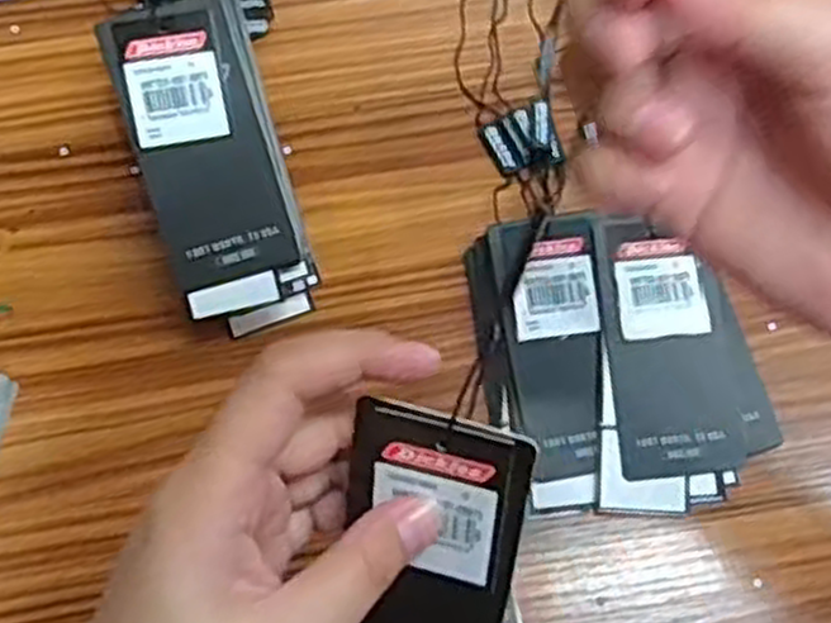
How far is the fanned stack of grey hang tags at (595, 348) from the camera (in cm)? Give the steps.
Edges: (481, 384), (764, 384)
Real span ≈ 11.6 cm
Span in the image = 764 − 481 = 283 px
Focal length ≈ 990 px
Distance = focal length × real span ÷ span in the image = 990 × 11.6 ÷ 283 = 40.6 cm
